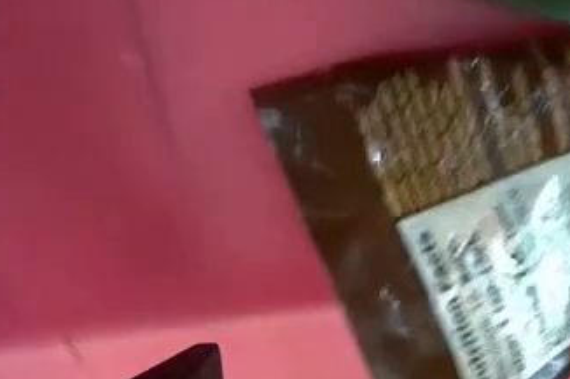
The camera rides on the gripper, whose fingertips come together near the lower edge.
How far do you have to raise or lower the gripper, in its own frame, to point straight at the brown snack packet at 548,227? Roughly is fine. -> Go 2 centimeters up.
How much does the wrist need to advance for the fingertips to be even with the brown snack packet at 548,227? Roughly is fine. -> Around 2 centimeters to go.
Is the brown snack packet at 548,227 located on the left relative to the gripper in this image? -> Nope
